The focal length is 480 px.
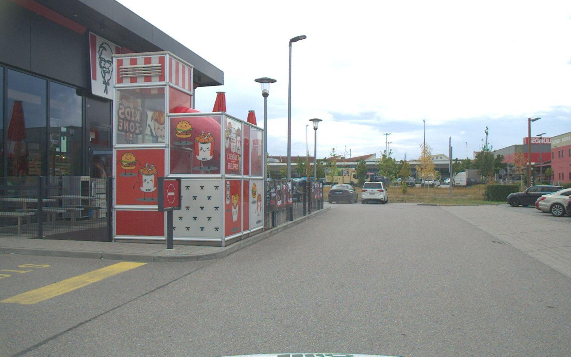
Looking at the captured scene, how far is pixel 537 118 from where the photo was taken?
115 ft

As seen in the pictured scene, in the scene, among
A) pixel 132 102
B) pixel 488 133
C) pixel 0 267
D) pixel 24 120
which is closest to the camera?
pixel 0 267

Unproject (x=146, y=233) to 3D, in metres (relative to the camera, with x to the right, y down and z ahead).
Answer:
(-2.94, 1.14, 9.85)

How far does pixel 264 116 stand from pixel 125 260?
6502 mm

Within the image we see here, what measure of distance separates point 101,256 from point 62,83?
8.33 meters

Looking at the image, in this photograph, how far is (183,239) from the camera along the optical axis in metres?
9.63

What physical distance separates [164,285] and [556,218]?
64.4ft

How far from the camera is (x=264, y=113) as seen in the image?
1379 centimetres

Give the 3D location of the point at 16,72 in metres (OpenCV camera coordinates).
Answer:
(-7.40, -2.65, 12.97)

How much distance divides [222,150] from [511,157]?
68.7m

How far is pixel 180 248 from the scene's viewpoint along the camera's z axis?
9.10 metres

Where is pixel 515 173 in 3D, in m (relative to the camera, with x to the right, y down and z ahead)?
(32.34, -0.31, 69.04)

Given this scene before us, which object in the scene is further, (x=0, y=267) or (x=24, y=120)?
(x=24, y=120)

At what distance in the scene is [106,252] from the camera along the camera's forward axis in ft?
28.3

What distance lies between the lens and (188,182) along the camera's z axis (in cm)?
964

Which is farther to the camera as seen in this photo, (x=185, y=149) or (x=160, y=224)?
(x=185, y=149)

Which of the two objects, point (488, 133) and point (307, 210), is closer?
point (307, 210)

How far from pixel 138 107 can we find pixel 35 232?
160 inches

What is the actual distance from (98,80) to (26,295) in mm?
11676

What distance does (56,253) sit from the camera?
8680mm

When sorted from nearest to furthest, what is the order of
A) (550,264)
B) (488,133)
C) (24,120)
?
(550,264) < (24,120) < (488,133)

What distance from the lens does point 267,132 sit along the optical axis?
45.4 ft

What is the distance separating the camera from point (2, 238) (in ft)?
34.5
